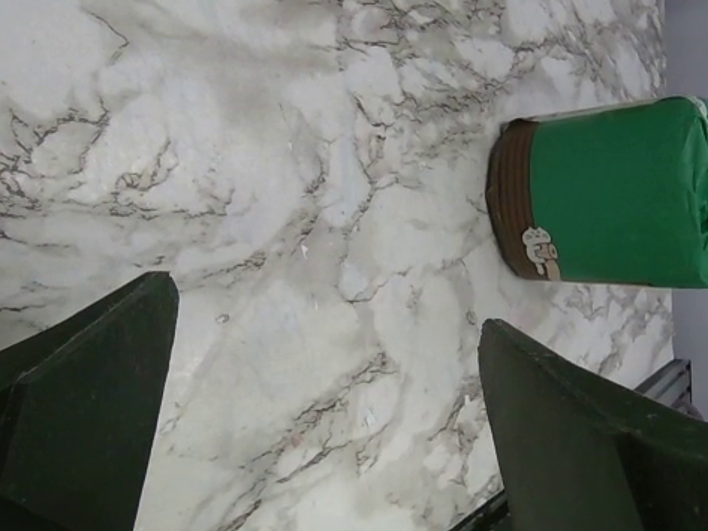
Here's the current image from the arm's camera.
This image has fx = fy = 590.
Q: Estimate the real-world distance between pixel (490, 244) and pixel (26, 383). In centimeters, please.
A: It's about 33.1 centimeters.
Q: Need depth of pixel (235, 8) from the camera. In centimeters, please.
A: Roughly 23.2 centimeters.
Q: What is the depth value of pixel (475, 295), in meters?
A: Close to 0.371 meters.
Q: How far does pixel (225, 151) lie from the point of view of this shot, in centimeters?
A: Looks like 22.8 centimeters.
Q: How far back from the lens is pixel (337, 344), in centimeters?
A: Estimated at 27.7 centimeters.
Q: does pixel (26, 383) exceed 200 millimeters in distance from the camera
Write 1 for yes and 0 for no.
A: 0
